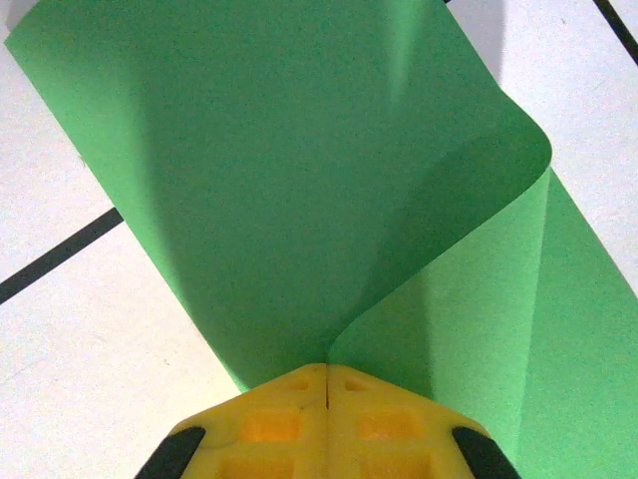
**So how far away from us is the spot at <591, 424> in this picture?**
Roughly 99 millimeters.

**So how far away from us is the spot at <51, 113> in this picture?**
Roughly 92 millimeters.

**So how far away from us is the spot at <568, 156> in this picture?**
Roughly 105 millimeters.

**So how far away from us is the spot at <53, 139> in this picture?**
Roughly 92 millimeters.

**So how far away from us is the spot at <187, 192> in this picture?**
Roughly 95 millimeters.

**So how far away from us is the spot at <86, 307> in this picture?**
Roughly 91 millimeters.

